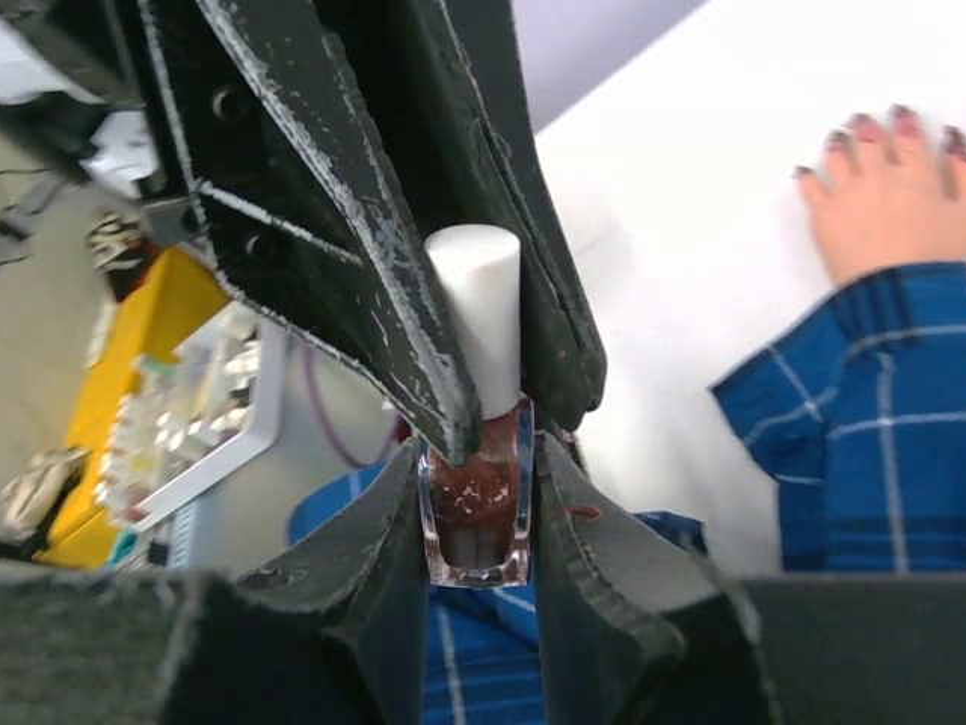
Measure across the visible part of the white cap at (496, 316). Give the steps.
Real size: about 2.8 cm
Edges: (466, 226), (520, 384)
Size in pixels = sqrt((520 - 466)^2 + (384 - 226)^2) = 167 px
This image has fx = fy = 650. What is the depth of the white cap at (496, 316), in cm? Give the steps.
Distance = focal length * real size / size in pixels = 650 * 2.8 / 167 = 10.9 cm
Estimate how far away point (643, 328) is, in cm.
47.3
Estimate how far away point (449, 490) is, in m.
0.110
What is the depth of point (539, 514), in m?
0.117
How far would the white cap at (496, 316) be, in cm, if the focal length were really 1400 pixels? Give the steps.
Distance = focal length * real size / size in pixels = 1400 * 2.8 / 167 = 23.5 cm
